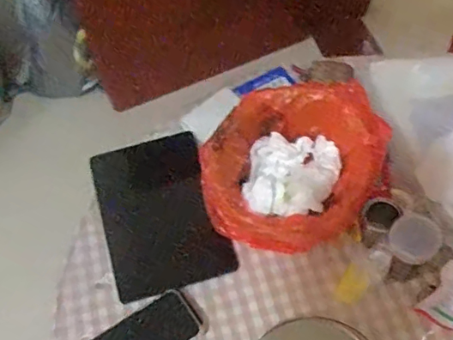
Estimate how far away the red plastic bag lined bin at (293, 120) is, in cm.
68.6
